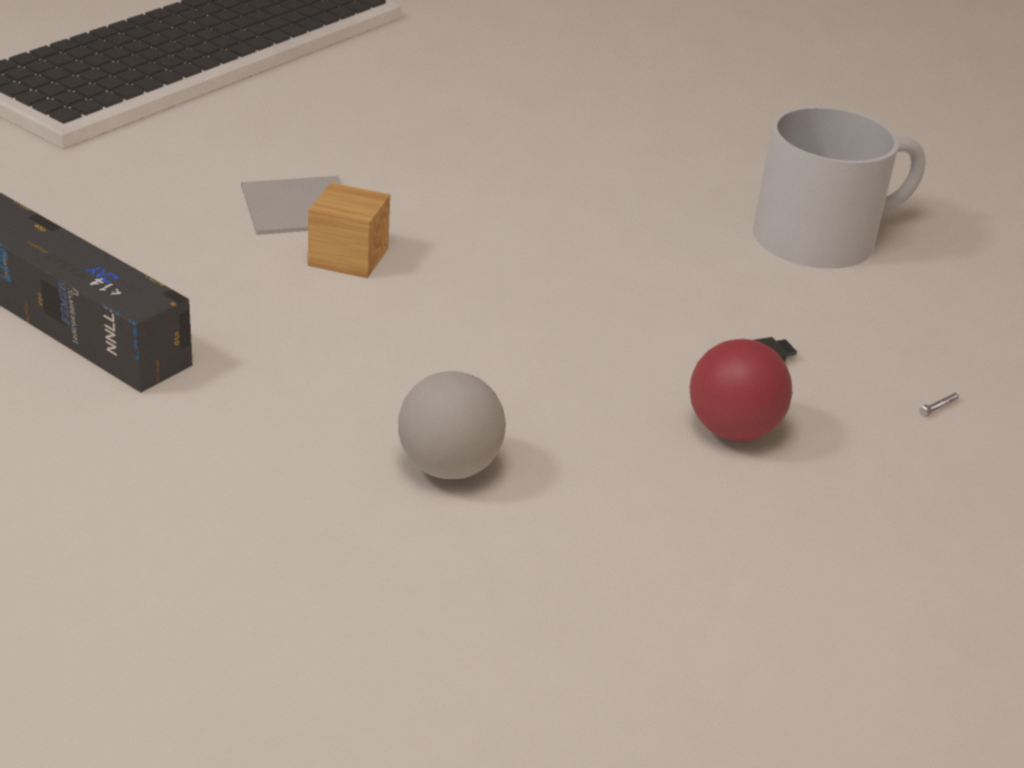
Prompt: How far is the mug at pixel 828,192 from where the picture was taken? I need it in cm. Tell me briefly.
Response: Approximately 100.1 cm.

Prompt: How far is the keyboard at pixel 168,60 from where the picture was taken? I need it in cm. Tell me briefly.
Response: Approximately 118.2 cm.

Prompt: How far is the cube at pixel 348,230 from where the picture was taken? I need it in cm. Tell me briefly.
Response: Approximately 96.2 cm.

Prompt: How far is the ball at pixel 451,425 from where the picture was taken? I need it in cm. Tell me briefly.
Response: Approximately 78.4 cm.

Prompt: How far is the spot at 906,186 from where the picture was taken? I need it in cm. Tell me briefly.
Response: Approximately 106.9 cm.

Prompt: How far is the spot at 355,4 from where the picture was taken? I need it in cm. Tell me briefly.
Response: Approximately 130.2 cm.

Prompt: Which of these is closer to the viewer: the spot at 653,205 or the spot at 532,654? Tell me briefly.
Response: The spot at 532,654.

